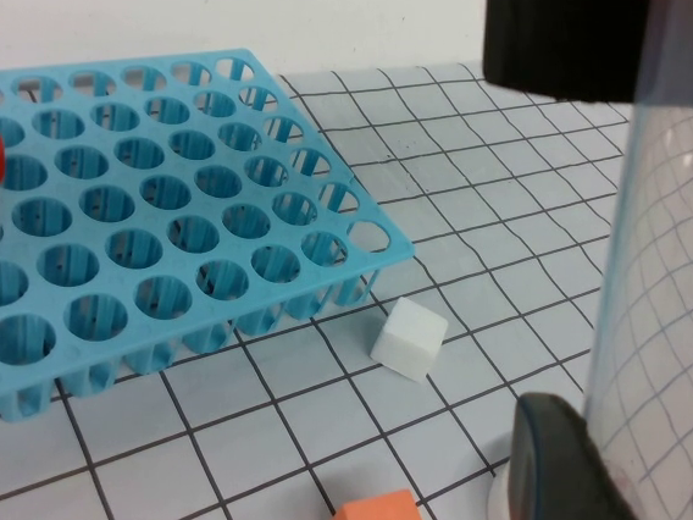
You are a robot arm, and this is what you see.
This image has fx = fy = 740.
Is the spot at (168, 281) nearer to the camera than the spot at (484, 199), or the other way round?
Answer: spot at (168, 281)
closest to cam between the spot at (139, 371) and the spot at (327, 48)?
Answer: spot at (139, 371)
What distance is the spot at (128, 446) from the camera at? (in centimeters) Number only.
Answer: 35.8
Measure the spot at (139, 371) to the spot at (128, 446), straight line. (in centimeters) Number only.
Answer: 4.1
